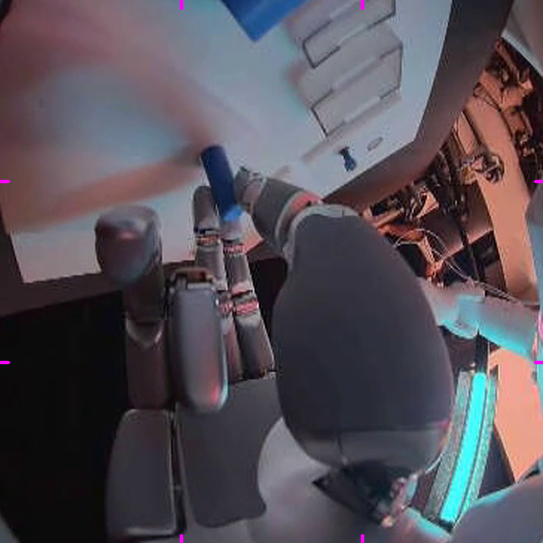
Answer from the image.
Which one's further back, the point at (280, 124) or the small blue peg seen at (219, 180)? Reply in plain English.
That's the point at (280, 124).

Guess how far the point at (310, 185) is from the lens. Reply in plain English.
Looks like 255 mm.

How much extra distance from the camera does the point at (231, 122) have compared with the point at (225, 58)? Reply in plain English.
Roughly 40 mm farther from the camera.

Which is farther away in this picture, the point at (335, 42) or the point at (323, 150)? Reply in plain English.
It would be the point at (323, 150).

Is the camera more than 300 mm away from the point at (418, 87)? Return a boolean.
False

